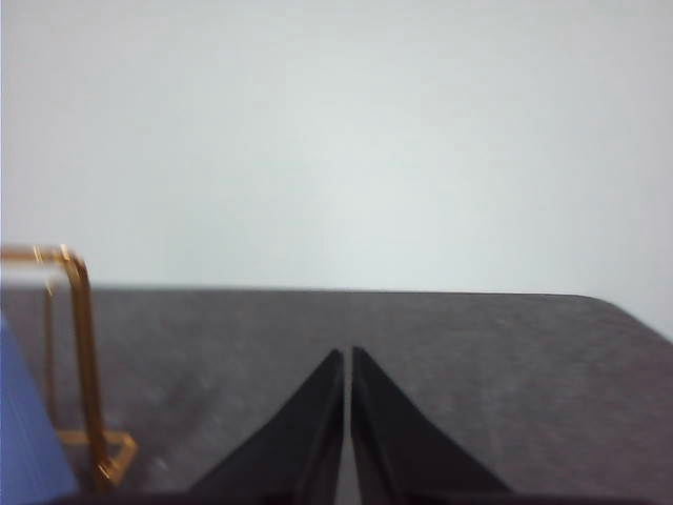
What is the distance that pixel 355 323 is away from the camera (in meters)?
0.65

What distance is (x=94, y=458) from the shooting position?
327 mm

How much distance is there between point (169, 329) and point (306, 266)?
234 mm

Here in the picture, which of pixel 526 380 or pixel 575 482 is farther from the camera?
pixel 526 380

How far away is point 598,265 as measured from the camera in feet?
2.50

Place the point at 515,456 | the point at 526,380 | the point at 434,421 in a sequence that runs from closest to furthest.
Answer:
the point at 515,456 < the point at 434,421 < the point at 526,380

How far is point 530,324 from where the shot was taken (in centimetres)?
66.5

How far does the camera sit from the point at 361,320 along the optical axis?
0.66 metres

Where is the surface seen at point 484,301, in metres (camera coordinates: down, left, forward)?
(0.079, -0.219, 0.746)

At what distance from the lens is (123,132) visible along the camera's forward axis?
700 mm

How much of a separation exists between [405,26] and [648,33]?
1.127 ft

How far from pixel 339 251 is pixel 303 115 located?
0.705 ft

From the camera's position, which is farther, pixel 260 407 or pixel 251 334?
pixel 251 334

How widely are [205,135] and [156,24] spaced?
0.16 meters

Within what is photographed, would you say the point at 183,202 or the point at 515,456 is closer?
the point at 515,456

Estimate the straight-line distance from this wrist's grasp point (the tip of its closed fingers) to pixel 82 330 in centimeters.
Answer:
25.6

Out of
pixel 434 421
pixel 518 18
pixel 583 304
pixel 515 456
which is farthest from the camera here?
pixel 583 304

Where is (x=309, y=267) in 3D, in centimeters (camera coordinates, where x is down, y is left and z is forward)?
(2.7, 5.6, 75.9)

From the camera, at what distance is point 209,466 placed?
0.37m

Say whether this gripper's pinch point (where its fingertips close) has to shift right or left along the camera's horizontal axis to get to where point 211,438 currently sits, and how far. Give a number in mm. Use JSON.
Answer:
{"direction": "left", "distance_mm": 113}

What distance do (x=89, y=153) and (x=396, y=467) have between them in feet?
2.51

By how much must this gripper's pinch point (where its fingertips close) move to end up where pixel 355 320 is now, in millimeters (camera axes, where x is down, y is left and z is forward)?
(67, -14, 534)

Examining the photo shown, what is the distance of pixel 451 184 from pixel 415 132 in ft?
0.32

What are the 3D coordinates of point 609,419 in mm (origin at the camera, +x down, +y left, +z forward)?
(159, -249, 449)

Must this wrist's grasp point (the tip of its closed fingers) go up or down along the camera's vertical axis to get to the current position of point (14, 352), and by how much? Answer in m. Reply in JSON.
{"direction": "down", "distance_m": 0.026}

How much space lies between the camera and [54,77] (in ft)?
2.23

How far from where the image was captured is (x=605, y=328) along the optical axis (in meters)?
0.66
